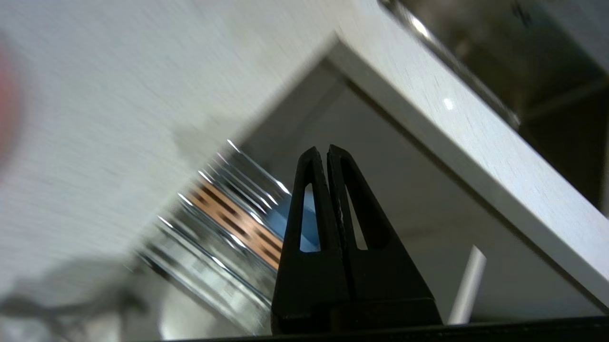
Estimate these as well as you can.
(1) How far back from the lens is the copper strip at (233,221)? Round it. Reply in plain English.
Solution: The estimated depth of the copper strip at (233,221) from the camera is 58 centimetres.
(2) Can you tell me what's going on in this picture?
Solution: A black two-fingered gripper points into a tilted, partly blurry scene with pale surfaces, shiny metal bars, an orange-brown strip and a metal basin at the upper right.
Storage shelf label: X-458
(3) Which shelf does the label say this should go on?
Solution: X-458
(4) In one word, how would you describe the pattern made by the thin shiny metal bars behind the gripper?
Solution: Striped
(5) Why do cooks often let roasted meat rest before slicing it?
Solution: So it keeps more juices
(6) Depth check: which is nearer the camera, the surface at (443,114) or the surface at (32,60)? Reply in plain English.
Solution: Out of the surface at (443,114) and the surface at (32,60), closest to the camera is the surface at (32,60).
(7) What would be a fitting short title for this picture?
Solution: Gripper above a tilted countertop
